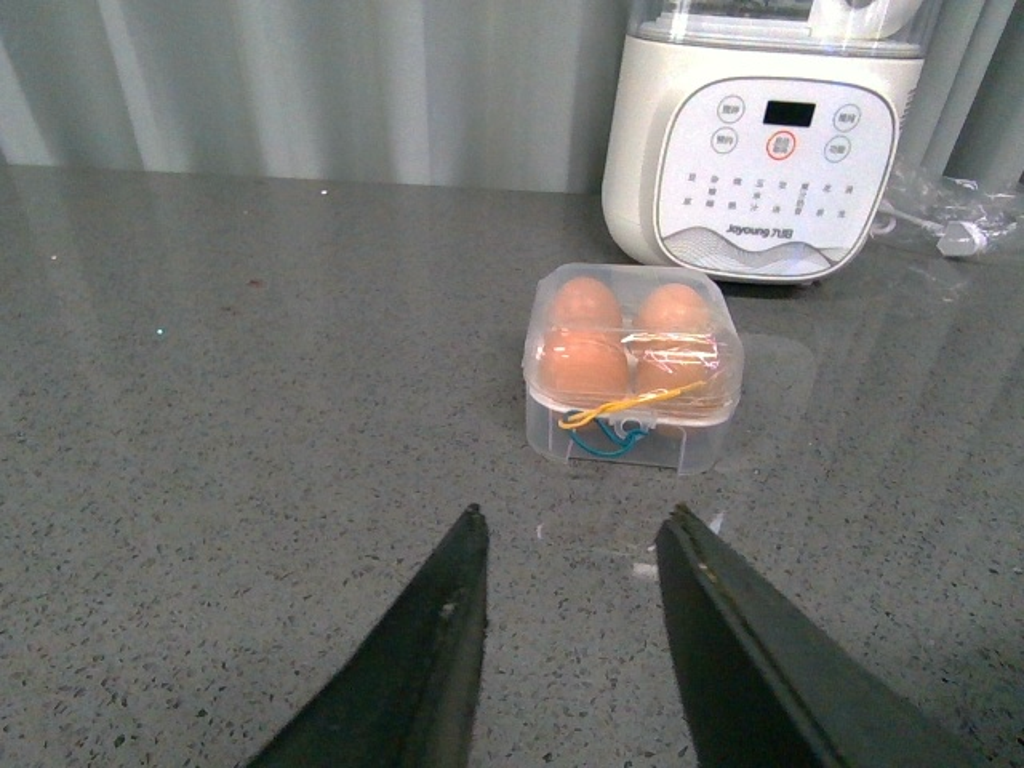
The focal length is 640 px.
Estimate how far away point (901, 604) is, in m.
0.243
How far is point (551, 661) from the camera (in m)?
0.216
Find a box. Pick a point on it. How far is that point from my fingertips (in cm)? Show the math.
Where the fingertips would meet: at (567, 528), depth ~ 10.2 cm
Box: at (634, 351), depth ~ 29.3 cm
Forward = object depth - fingertip depth = 29.3 - 10.2 = 19.1 cm
Right of the fingertips ~ 4.7 cm
Down from the fingertips ~ -4.1 cm
Straight-line distance = sqrt(forward**2 + right**2 + down**2) = sqrt(19.1**2 + 4.7**2 + (-4.1)**2) = 20.1 cm
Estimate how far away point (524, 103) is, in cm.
67.7
